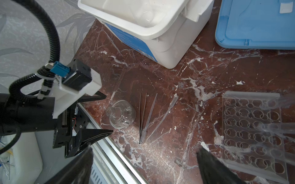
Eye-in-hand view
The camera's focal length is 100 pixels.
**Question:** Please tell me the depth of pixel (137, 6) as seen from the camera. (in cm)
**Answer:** ~42.0 cm.

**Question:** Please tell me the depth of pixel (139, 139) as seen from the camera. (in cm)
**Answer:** ~30.1 cm.

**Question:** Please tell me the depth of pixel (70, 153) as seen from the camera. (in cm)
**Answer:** ~18.0 cm.

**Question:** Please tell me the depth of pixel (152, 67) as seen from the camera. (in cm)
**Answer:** ~34.6 cm.

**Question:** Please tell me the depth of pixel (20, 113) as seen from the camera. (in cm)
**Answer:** ~15.0 cm.

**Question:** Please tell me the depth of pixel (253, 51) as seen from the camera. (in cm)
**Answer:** ~23.9 cm.

